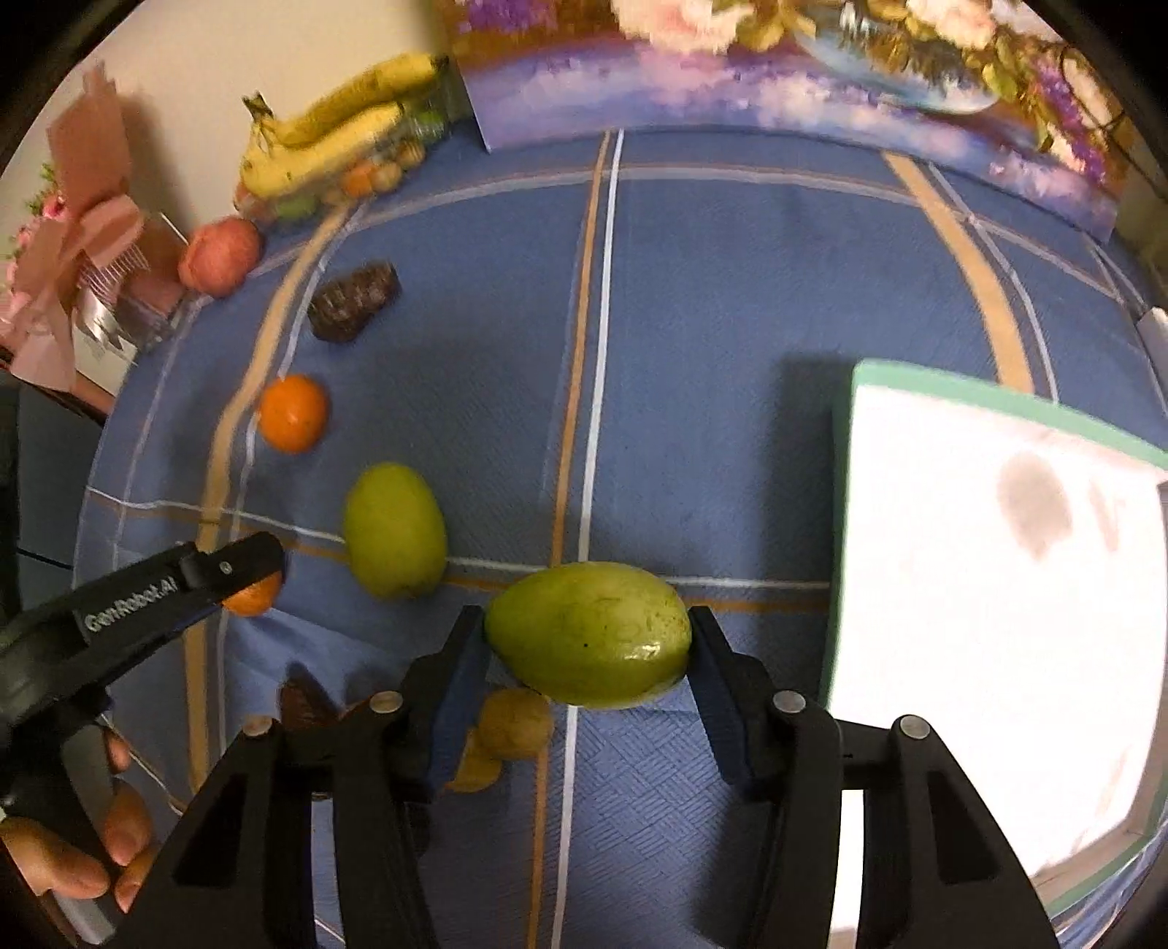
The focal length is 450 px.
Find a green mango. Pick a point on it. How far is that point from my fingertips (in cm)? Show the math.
Where the fingertips would meet: at (585, 624), depth ~ 12.9 cm
Green mango: at (585, 634), depth ~ 9.5 cm
Ahead = object depth - fingertip depth = 9.5 - 12.9 = -3.4 cm
Right of the fingertips ~ 0.0 cm
Down from the fingertips ~ -0.7 cm
Straight-line distance = sqrt(ahead**2 + right**2 + down**2) = sqrt((-3.4)**2 + 0.0**2 + (-0.7)**2) = 3.5 cm
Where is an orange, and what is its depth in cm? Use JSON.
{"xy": [293, 406], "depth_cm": 17.2}
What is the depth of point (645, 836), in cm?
11.4
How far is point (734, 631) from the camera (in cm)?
13.0
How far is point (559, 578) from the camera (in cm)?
10.6
